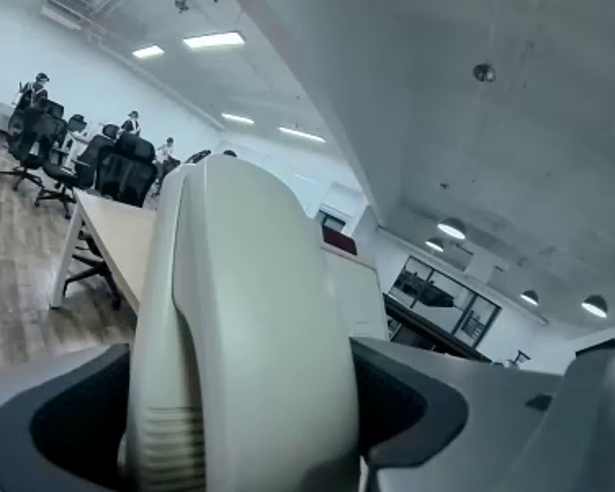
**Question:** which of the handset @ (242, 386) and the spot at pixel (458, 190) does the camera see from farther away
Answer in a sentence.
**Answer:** The spot at pixel (458, 190), it's more distant.

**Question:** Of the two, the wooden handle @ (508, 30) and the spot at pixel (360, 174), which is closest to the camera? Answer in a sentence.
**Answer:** I'd need a view that shows the wooden handle, and this one doesn't.

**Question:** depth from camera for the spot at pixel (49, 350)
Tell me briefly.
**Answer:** Somewhere near 0.79m.

